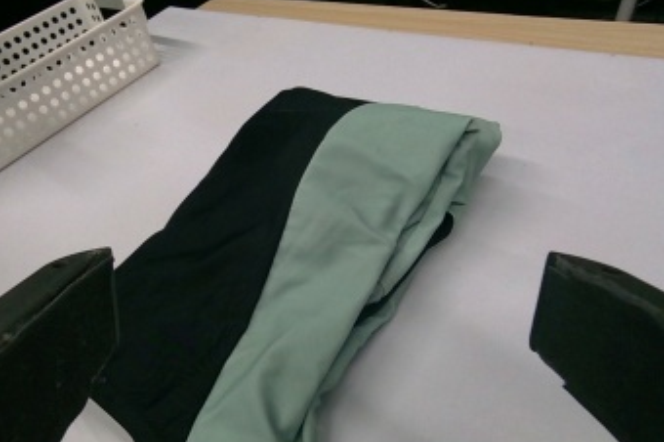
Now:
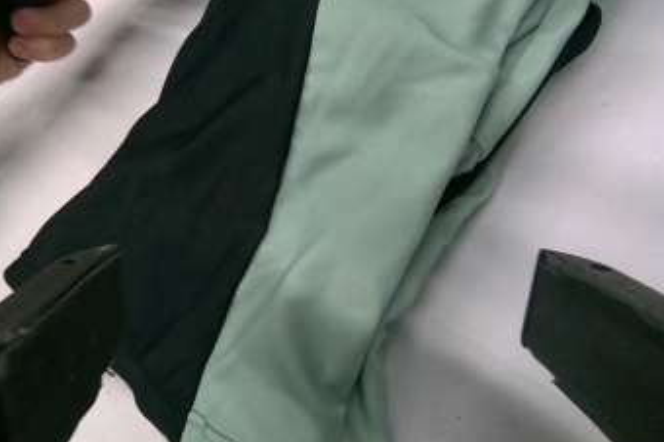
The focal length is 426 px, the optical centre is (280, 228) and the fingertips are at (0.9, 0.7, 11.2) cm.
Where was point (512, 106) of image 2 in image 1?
[403, 266]
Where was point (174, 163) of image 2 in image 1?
[185, 274]
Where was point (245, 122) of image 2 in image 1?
[240, 253]
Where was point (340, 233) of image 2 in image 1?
[296, 333]
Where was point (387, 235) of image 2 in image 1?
[325, 336]
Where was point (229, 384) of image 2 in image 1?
[214, 429]
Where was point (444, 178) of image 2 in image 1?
[361, 305]
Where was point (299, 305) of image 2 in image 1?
[267, 376]
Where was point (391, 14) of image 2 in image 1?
[338, 204]
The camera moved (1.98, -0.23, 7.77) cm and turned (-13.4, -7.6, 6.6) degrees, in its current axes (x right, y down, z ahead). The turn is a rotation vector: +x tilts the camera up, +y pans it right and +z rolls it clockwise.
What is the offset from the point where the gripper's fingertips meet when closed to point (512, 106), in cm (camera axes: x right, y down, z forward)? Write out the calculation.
Same point in image 1: (403, 266)
Lens distortion: small
Corrected for the turn = (403, 266) rotated by (13.4, 7.6, -6.6) degrees = (467, 147)
Disparity in x = 467 - 512 = -45 px
Pixels from centre = 467 - 280 = 187 px
Depth = (focal length * move right - pixels from centre * move ahead) / disparity = (426 * 1.98 - 187 * 7.77) / (-45) = (843.48 - 1452.99) / (-45) = -609.51 / (-45) = 13.5 cm
Right of the camera = (x - centre x) * depth / focal length = (512 - 280) * 13.5 / 426 = 7.4 cm
Down from the camera = (y - centre y) * depth / focal length = (106 - 228) * 13.5 / 426 = -3.9 cm
From the fingertips = (right, down, depth) - fingertips = (7.4, -3.9, 13.5) - (0.9, 0.7, 11.2) = (6.5, -4.6, 2.3) cm
If I closed now, would that point be between the fingertips? no
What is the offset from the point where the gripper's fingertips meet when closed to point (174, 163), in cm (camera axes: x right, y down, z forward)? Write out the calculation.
Same point in image 1: (185, 274)
Lens distortion: small
Corrected for the turn = (185, 274) rotated by (13.4, 7.6, -6.6) degrees = (243, 181)
Disparity in x = 243 - 174 = 69 px
Pixels from centre = 243 - 280 = -37 px
Depth = (focal length * move right - pixels from centre * move ahead) / disparity = (426 * 1.98 - (-37) * 7.77) / 69 = (843.48 - (-287.49)) / 69 = 1130.97 / 69 = 16.4 cm
Right of the camera = (x - centre x) * depth / focal length = (174 - 280) * 16.4 / 426 = -4.1 cm
Down from the camera = (y - centre y) * depth / focal length = (163 - 228) * 16.4 / 426 = -2.5 cm
From the fingertips = (right, down, depth) - fingertips = (-4.1, -2.5, 16.4) - (0.9, 0.7, 11.2) = (-5.0, -3.2, 5.2) cm
If I closed now, would that point be between the fingertips? no
